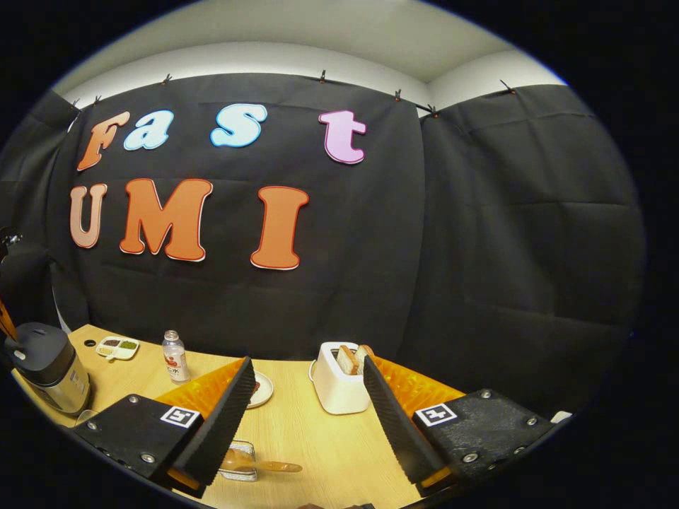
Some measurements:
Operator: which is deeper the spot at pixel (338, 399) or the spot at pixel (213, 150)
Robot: It would be the spot at pixel (213, 150).
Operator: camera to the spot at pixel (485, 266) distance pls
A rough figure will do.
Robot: Looks like 0.65 meters.
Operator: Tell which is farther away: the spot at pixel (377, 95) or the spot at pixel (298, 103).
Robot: That would be the spot at pixel (377, 95).
